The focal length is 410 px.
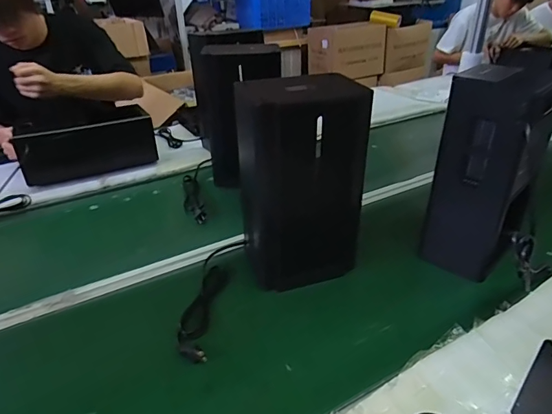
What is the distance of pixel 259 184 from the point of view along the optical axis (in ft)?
2.164

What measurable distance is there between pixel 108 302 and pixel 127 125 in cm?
59.4

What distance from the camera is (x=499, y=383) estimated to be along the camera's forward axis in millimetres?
562

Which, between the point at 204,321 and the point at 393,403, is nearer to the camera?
the point at 393,403

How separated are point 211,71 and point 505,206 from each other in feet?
2.359

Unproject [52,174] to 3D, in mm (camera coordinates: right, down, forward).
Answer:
(-604, -88, 1123)

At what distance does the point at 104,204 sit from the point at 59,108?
39.9cm

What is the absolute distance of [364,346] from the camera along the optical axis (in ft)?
2.132

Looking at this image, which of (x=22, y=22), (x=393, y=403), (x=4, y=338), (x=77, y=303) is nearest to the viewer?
(x=393, y=403)

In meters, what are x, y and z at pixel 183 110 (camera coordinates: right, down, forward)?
(-0.347, -0.363, 1.556)

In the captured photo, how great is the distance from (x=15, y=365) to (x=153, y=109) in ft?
4.304

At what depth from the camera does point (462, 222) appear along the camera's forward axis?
30.24 inches

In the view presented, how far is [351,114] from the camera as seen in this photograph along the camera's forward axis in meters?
0.609

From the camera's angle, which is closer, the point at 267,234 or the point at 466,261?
the point at 267,234

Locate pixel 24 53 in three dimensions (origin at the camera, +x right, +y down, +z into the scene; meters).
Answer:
(-0.792, -0.485, 1.316)

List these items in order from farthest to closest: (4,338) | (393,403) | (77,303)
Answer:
(77,303) > (4,338) > (393,403)

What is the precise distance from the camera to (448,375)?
57.1 cm

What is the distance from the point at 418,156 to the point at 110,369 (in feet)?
3.375

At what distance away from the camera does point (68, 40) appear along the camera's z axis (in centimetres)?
137.2

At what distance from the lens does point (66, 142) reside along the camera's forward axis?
1.118m

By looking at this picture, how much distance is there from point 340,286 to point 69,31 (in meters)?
1.232

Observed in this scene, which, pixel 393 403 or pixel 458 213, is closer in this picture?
pixel 393 403

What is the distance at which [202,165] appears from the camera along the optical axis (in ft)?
3.952
